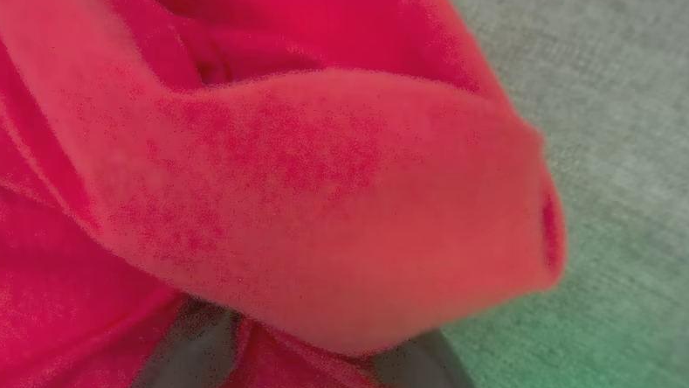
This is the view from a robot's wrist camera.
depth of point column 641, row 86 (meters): 0.083
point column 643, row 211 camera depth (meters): 0.082
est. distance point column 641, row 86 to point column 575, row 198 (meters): 0.023
